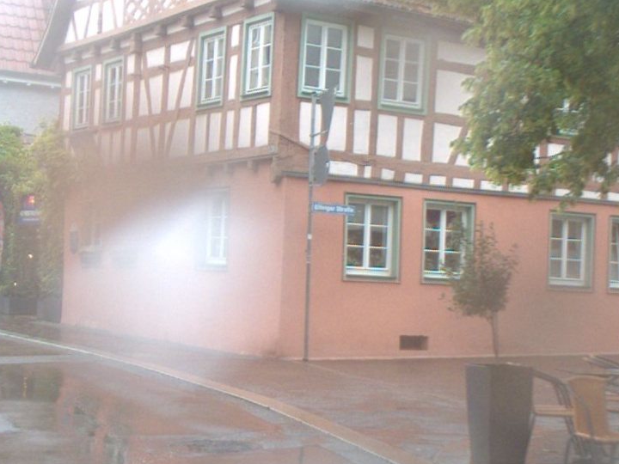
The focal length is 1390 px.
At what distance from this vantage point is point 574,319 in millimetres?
24402

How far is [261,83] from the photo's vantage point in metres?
22.0

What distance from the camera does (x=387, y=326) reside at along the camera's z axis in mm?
22177

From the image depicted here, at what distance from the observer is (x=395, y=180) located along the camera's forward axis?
22.5 m

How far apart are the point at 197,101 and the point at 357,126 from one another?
3.20 m

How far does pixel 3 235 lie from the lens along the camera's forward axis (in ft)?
106

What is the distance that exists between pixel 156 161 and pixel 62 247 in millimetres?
5151

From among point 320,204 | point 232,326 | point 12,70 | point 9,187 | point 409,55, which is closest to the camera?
point 320,204

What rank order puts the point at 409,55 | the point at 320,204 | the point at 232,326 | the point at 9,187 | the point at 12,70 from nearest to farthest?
the point at 320,204 < the point at 232,326 < the point at 409,55 < the point at 9,187 < the point at 12,70

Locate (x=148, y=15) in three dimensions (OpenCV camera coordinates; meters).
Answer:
(-2.93, -3.77, 25.30)

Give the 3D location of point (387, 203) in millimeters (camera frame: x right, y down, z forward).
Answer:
(1257, -441, 22420)

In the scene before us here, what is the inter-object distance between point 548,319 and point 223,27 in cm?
731

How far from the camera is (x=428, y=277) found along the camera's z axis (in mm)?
22791

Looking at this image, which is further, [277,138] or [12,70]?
[12,70]

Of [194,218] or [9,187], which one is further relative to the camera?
[9,187]

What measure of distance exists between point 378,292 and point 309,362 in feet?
7.57

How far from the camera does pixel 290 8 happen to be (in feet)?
70.3

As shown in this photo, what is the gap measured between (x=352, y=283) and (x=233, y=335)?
2.22 m

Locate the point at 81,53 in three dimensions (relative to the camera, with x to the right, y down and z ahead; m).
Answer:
(-4.58, -3.42, 27.98)

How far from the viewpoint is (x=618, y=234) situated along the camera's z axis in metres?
25.4

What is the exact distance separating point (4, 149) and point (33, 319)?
5.14 m

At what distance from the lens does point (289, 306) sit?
2131cm

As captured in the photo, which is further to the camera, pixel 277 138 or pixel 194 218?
pixel 194 218
